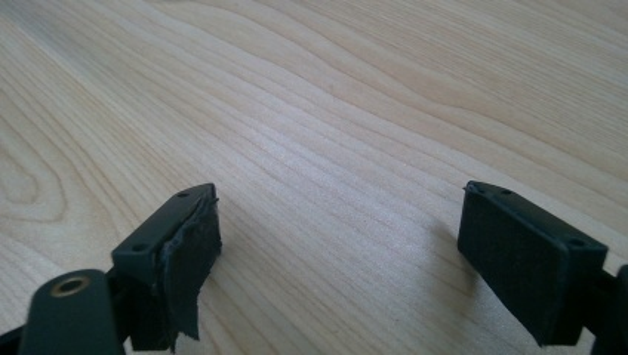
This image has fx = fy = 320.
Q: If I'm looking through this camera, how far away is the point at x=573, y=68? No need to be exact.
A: 142 mm
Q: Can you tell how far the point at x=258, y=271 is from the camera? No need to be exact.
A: 101 mm
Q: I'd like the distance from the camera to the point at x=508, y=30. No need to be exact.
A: 155 mm
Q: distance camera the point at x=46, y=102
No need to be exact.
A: 134 mm
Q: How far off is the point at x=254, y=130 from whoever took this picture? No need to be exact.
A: 127 mm
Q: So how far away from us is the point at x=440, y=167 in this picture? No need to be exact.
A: 118 mm
